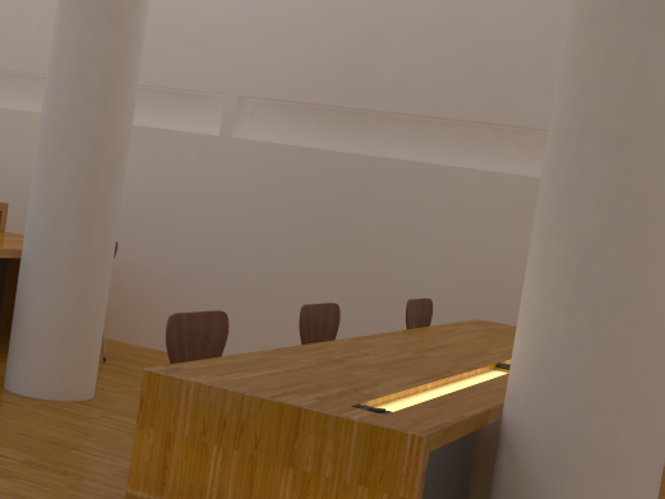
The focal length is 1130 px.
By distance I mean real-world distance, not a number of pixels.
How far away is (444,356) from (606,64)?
1.48 m

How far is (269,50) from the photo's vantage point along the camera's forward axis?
22.3 feet

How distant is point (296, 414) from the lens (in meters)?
2.69

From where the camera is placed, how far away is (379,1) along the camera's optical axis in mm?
6533

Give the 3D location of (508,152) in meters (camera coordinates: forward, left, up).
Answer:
(6.46, -0.99, 0.55)

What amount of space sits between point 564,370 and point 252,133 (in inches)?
176

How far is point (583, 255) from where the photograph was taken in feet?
9.40

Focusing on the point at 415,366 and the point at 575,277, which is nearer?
the point at 575,277

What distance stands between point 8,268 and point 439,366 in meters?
3.92

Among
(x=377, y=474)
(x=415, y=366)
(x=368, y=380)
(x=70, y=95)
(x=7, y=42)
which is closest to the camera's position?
(x=377, y=474)

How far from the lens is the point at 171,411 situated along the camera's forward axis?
2825 millimetres

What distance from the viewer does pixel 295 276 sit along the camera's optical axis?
6.71 metres

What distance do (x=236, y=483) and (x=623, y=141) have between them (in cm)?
127

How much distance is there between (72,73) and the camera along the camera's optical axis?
5.07 meters

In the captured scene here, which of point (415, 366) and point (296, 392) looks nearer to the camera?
point (296, 392)

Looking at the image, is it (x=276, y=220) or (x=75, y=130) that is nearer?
(x=75, y=130)

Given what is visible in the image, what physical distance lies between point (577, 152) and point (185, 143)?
4.41 metres

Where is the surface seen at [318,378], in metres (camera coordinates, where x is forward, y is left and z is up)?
(3.13, 0.04, -0.36)

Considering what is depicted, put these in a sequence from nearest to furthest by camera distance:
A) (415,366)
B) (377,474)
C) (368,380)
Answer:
(377,474)
(368,380)
(415,366)

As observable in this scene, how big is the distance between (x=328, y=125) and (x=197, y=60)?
92 centimetres

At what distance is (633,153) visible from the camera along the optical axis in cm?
283

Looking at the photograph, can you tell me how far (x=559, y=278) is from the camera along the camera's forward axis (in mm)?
2904

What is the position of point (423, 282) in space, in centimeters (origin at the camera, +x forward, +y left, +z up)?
(641, -51, -19)
